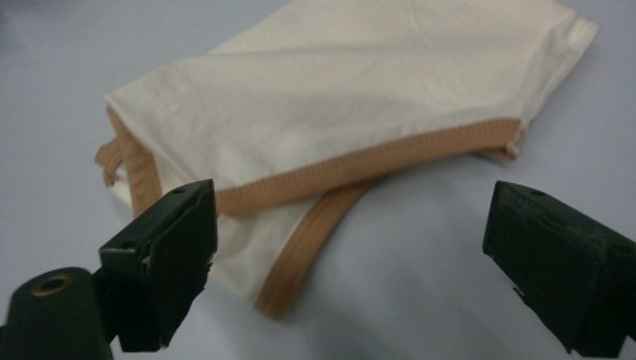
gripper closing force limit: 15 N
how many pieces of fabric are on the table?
Just one
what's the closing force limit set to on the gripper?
The gripper's closing force limit is 15 N.
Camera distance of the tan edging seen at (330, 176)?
That's 5in.
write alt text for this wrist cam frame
A crumpled cream cloth with tan trim lies on a pale surface between two dark gripper fingers.
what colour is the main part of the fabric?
It's cream or off-white.
